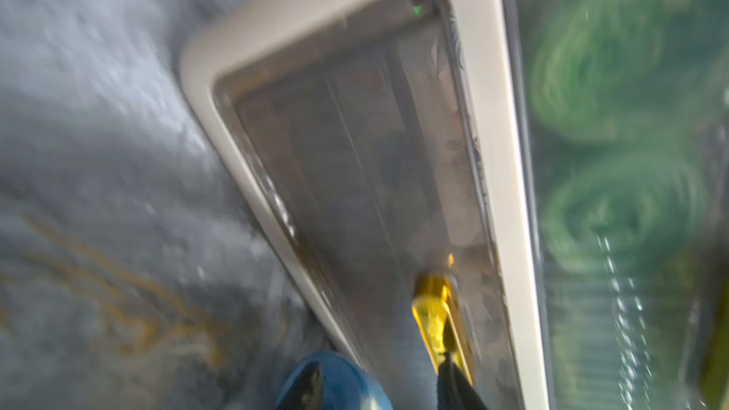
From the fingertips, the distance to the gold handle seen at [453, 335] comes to 3 centimeters.
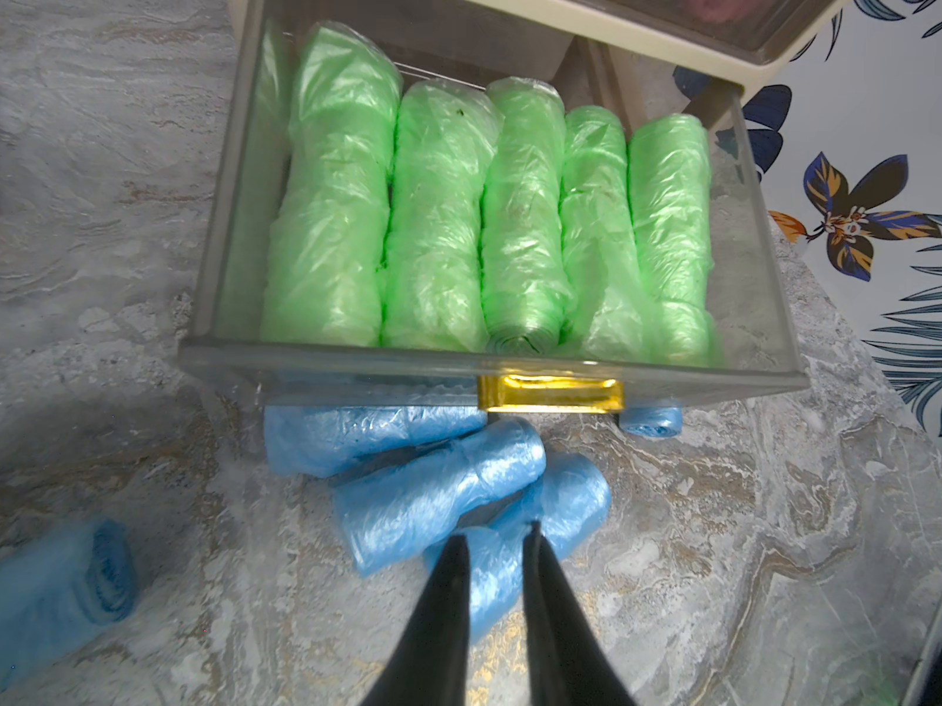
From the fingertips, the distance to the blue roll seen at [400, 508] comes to 9 centimeters.
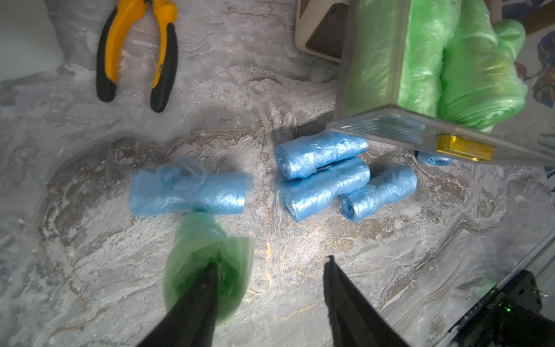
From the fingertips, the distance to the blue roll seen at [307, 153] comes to 13 centimeters.
